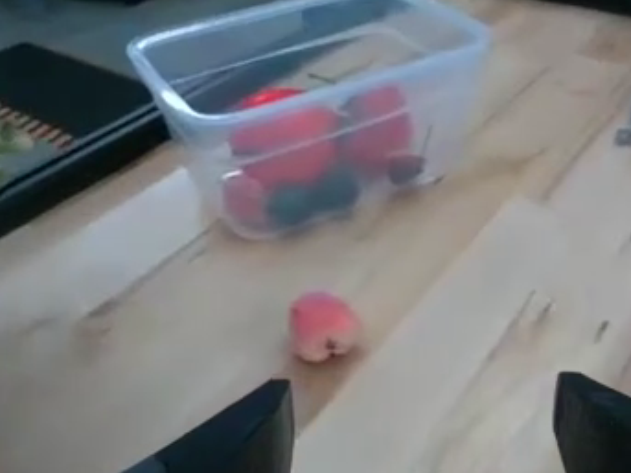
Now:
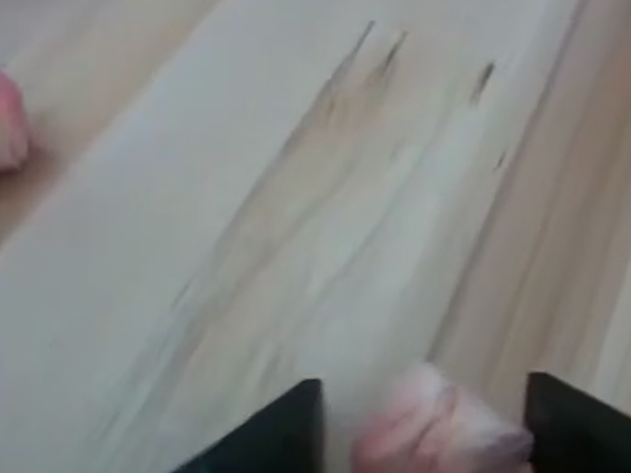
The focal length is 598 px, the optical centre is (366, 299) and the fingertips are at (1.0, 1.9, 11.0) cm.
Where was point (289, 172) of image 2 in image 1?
[490, 373]
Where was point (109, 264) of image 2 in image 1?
[393, 411]
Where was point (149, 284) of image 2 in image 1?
[415, 425]
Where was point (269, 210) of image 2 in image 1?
[480, 393]
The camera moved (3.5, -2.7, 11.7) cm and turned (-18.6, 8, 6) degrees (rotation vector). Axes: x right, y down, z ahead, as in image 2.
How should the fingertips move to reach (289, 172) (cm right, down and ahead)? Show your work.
Same point in image 1: (490, 373)
Lens distortion: small
Without the rotation = (490, 373) rotated by (18.6, -8, -6) degrees = (402, 168)
Disparity in x = 402 - 289 = 113 px
Pixels from centre = 402 - 366 = 36 px
Depth = (focal length · move right - pixels from centre · move ahead) / disparity = (598 · 3.5 - 36 · 11.7) / 113 = (2093 - 421.2) / 113 = 1671.8 / 113 = 14.8 cm
Right of the camera = (x - centre x) · depth / focal length = (289 - 366) · 14.8 / 598 = -1.9 cm
Down from the camera = (y - centre y) · depth / focal length = (172 - 299) · 14.8 / 598 = -3.1 cm
From the fingertips = (right, down, depth) - fingertips = (-1.9, -3.1, 14.8) - (1.0, 1.9, 11.0) = (-2.9, -5.0, 3.8) cm
Between the fingers? no
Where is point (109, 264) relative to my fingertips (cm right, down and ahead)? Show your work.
Same point in image 1: (393, 411)
Lens distortion: small
Without the rotation = (393, 411) rotated by (18.6, -8, -6) degrees = (310, 216)
Disparity in x = 310 - 109 = 201 px
Pixels from centre = 310 - 366 = -56 px
Depth = (focal length · move right - pixels from centre · move ahead) / disparity = (598 · 3.5 - (-56) · 11.7) / 201 = (2093 - (-655.2)) / 201 = 2748.2 / 201 = 13.7 cm
Right of the camera = (x - centre x) · depth / focal length = (109 - 366) · 13.7 / 598 = -5.9 cm
Down from the camera = (y - centre y) · depth / focal length = (264 - 299) · 13.7 / 598 = -0.8 cm
From the fingertips = (right, down, depth) - fingertips = (-5.9, -0.8, 13.7) - (1.0, 1.9, 11.0) = (-6.9, -2.7, 2.7) cm
Between the fingers? no
